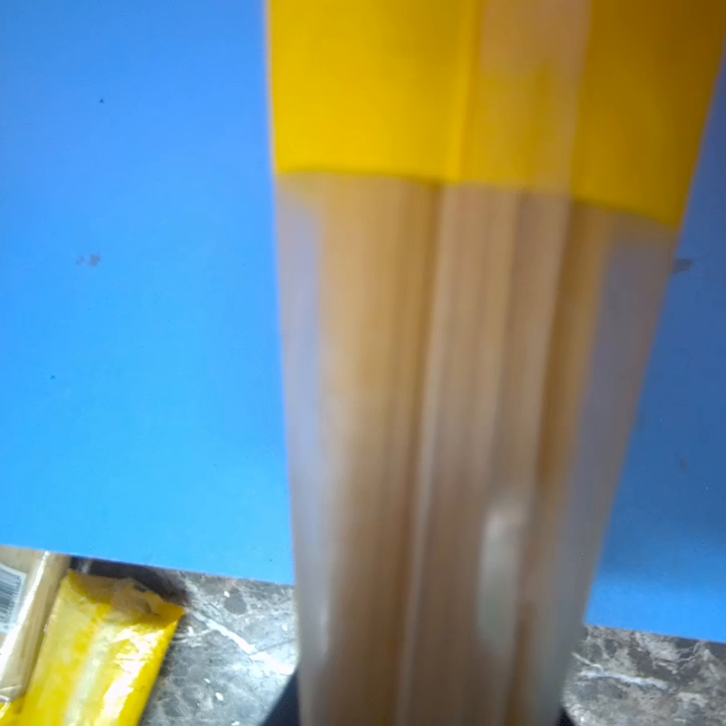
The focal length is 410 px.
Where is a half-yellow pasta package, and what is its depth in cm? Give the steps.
Pixel: (111, 626)
Endpoints: (43, 641), (154, 680)
Span in pixels = sqrt((154 - 43)**2 + (680 - 641)**2) = 118 px
Physical span ~ 8.0 cm
Depth = focal length * physical span / span in pixels = 410 * 8.0 / 118 = 27.8 cm
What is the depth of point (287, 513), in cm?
12.5
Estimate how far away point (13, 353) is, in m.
0.141
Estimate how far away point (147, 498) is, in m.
0.132
